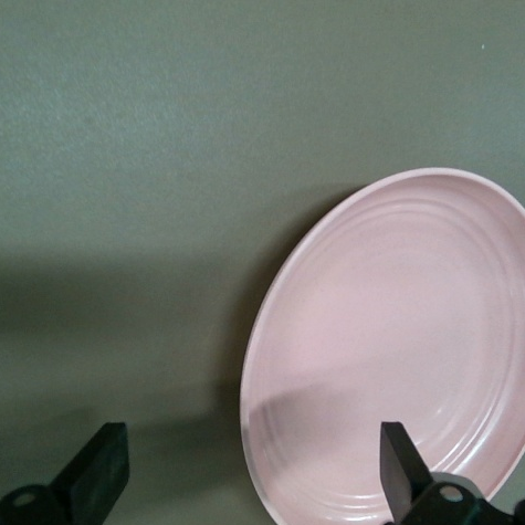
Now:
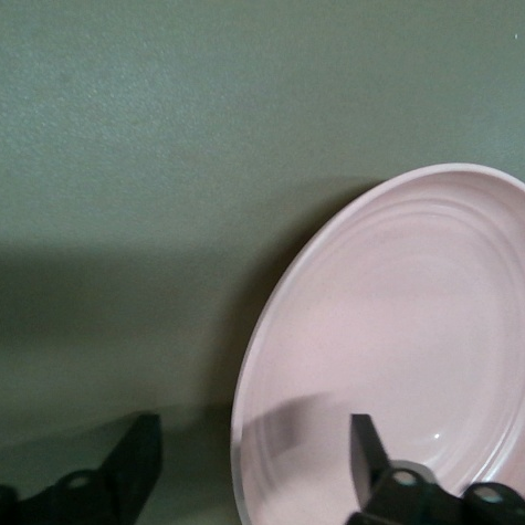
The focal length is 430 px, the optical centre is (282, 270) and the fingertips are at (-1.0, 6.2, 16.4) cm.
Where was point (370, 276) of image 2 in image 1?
[358, 270]
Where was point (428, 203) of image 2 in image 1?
[408, 203]
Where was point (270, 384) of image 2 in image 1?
[273, 368]
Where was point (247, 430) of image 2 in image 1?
[254, 412]
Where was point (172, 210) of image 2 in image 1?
[181, 223]
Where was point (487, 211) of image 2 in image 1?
[464, 208]
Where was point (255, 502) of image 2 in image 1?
[268, 475]
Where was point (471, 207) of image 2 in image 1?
[448, 204]
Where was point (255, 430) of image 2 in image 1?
[262, 411]
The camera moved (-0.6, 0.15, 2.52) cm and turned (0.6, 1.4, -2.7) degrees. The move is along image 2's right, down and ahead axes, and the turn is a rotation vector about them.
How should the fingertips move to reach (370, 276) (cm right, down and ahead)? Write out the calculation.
Same point in image 1: (358, 270)
Lens distortion: small
Corrected for the turn = (358, 270) rotated by (-0.6, -1.4, 2.7) degrees = (347, 278)
Parallax in x = 347 − 370 = -23 px
Pixels from centre = 347 − 282 = 65 px
Depth = (focal length × move right − pixels from centre × move ahead) ÷ parallax = (430 × (-0.6) − 65 × 2.52) ÷ (-23) = (-258 − 163.8) ÷ (-23) = -421.8 ÷ (-23) = 18.3 cm
Right of the camera = (x − centre x) × depth ÷ focal length = (370 − 282) × 18.3 ÷ 430 = 3.7 cm
Down from the camera = (y − centre y) × depth ÷ focal length = (276 − 270) × 18.3 ÷ 430 = 0.3 cm
From the fingertips = (right, down, depth) − fingertips = (3.7, 0.3, 18.3) − (-1.0, 6.2, 16.4) = (4.7, -5.9, 1.9) cm
Is that point where the fingertips would close? no
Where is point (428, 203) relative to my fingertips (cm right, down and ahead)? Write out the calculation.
Same point in image 1: (408, 203)
Lens distortion: small
Corrected for the turn = (408, 203) rotated by (-0.6, -1.4, 2.7) degrees = (399, 214)
Parallax in x = 399 − 428 = -29 px
Pixels from centre = 399 − 282 = 117 px
Depth = (focal length × move right − pixels from centre × move ahead) ÷ parallax = (430 × (-0.6) − 117 × 2.52) ÷ (-29) = (-258 − 294.84) ÷ (-29) = -552.84 ÷ (-29) = 19.1 cm
Right of the camera = (x − centre x) × depth ÷ focal length = (428 − 282) × 19.1 ÷ 430 = 6.5 cm
Down from the camera = (y − centre y) × depth ÷ focal length = (203 − 270) × 19.1 ÷ 430 = -3.0 cm
From the fingertips = (right, down, depth) − fingertips = (6.5, -3.0, 19.1) − (-1.0, 6.2, 16.4) = (7.5, -9.2, 2.7) cm
Is that point where the fingertips would close? no
